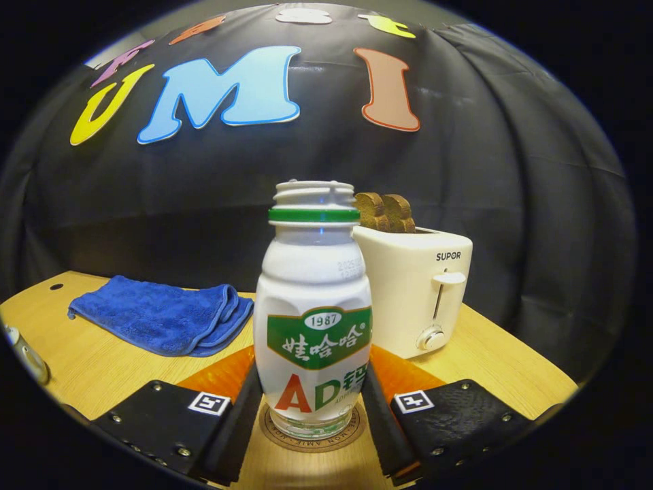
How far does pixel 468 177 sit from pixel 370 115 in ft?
0.929

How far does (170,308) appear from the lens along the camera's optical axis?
0.845 feet

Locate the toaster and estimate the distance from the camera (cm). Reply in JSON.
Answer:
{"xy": [417, 286], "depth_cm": 18.4}

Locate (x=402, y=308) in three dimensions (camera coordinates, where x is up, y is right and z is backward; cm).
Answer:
(-6.8, 7.3, -18.9)

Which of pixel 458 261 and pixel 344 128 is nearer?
pixel 458 261

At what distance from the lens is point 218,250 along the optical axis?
0.375m

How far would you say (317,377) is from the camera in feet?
0.254

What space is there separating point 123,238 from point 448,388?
1.911ft

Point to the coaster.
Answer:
(343,436)

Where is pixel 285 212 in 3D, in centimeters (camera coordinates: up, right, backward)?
(1.4, -1.5, -8.0)

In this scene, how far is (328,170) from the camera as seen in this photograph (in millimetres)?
378

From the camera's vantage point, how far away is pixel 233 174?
344mm

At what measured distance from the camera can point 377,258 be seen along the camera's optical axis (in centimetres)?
20.0

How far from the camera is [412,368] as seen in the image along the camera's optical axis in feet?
0.310

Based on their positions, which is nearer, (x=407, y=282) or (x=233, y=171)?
(x=407, y=282)

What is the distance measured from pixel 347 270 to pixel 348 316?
0.020 meters

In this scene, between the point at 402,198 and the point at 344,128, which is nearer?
the point at 402,198

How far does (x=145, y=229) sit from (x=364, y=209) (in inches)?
16.90

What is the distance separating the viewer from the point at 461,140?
0.405 metres

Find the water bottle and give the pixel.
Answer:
(313, 309)
